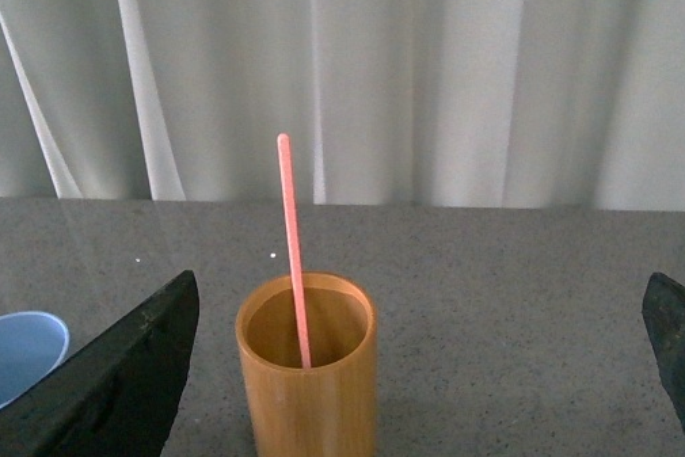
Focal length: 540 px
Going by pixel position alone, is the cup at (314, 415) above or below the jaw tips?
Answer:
below
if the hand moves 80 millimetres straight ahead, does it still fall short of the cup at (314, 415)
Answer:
yes
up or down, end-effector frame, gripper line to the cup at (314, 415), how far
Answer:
down: 197 millimetres
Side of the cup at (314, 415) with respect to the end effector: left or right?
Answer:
left
